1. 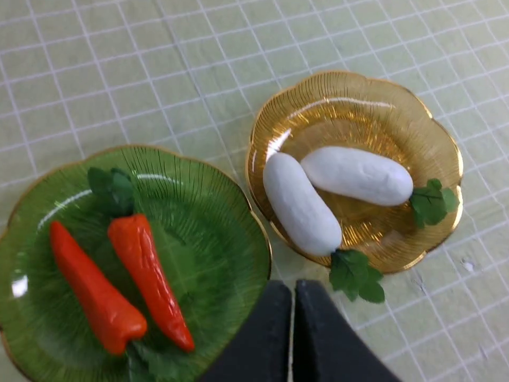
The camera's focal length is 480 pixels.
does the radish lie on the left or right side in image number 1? right
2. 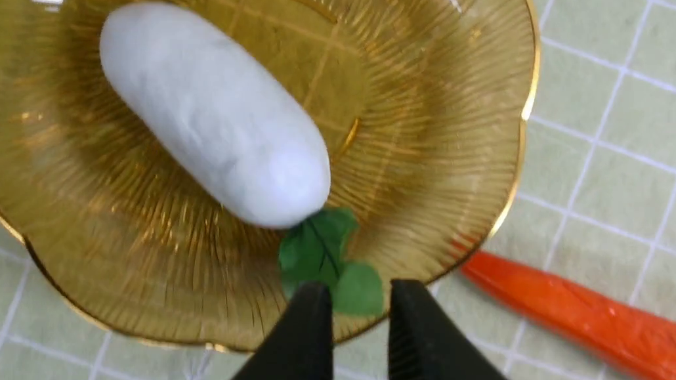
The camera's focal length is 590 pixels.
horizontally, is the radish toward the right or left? left
